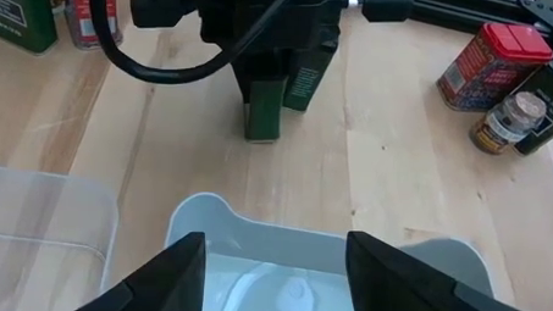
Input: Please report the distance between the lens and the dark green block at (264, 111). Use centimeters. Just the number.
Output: 32.8
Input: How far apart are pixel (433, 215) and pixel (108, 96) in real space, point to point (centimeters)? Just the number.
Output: 31.2
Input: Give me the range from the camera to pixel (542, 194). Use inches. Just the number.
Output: 16.6
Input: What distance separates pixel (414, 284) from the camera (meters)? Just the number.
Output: 0.074
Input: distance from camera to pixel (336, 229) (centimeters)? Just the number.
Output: 33.1
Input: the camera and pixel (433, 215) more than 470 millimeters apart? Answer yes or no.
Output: no
